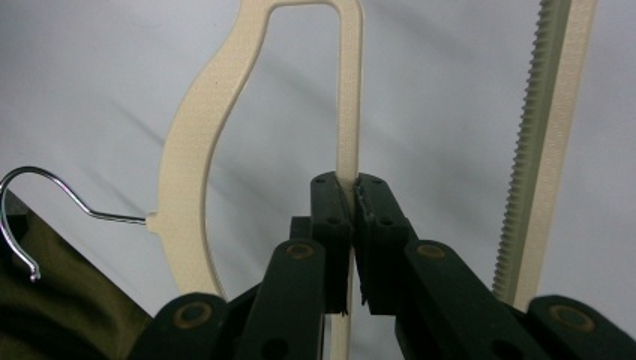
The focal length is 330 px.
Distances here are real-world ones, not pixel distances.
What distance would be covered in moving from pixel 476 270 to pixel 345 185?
0.086 meters

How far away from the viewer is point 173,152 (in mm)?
85

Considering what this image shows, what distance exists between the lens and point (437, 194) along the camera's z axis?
14.4 centimetres

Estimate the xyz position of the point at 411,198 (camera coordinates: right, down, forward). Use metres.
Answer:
(0.042, 0.009, 0.147)

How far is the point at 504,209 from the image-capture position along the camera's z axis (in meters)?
0.138

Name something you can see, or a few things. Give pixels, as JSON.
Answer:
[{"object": "hanger", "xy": [194, 128]}]

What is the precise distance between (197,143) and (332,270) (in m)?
0.047

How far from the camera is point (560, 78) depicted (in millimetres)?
75

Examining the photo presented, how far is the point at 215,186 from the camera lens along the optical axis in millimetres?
171

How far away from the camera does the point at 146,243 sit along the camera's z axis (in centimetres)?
18.5

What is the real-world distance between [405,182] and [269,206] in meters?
0.067

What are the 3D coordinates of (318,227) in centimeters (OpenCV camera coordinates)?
(0.0, 1.1, 7.6)

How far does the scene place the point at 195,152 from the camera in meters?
0.084

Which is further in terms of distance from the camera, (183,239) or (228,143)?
(228,143)

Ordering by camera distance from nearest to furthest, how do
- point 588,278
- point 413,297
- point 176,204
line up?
point 413,297
point 176,204
point 588,278

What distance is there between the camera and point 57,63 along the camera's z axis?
0.618 feet

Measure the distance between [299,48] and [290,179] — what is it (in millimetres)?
62

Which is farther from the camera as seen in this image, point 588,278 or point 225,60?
point 588,278
